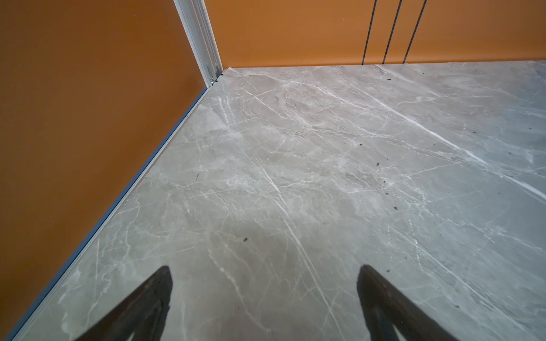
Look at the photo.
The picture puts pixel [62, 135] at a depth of 22 cm.
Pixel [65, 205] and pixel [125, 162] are 9 cm apart.
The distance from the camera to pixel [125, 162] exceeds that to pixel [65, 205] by 7 cm.
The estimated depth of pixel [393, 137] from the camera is 25 cm.
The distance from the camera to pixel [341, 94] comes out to 32 cm.
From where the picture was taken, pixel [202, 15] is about 40 cm away.
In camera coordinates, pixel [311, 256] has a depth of 17 cm.
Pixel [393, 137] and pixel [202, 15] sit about 43 cm from each other.
